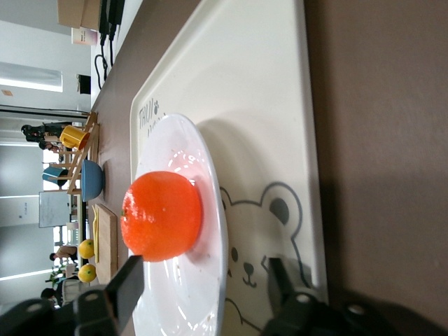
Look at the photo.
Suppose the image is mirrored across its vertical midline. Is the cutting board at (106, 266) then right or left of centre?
Right.

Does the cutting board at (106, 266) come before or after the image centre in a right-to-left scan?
After.

